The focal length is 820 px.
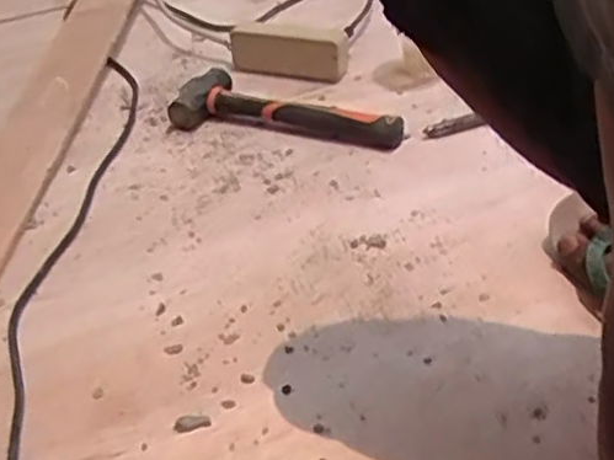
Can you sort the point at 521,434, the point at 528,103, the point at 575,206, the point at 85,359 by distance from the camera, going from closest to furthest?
the point at 528,103
the point at 521,434
the point at 85,359
the point at 575,206

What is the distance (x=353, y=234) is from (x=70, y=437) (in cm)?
33.4

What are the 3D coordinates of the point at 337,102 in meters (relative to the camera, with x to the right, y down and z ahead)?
(0.038, -0.158, 1.022)

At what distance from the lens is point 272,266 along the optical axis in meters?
0.779

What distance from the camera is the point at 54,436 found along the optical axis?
2.041 ft

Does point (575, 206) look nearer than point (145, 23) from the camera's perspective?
Yes

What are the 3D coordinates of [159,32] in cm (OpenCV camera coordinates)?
(-21.0, -28.1, 116.5)

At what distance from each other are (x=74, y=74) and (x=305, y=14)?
0.389 meters

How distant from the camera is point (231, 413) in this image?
0.636 meters

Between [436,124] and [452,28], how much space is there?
50.3cm

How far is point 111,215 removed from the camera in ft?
2.741

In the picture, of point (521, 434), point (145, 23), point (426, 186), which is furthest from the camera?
point (145, 23)

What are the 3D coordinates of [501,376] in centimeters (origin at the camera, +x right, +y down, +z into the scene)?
(15.3, 11.6, 65.0)

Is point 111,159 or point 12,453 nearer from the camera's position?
point 12,453

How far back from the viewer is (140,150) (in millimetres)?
943

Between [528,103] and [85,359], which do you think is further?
[85,359]

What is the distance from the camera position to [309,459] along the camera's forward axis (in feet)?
1.964

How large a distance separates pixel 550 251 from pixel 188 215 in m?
0.360

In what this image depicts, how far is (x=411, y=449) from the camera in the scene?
1.980 ft

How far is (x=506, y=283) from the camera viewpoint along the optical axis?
741 mm

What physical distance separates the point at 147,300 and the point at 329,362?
0.609 feet

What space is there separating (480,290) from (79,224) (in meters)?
0.406

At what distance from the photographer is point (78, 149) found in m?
0.941
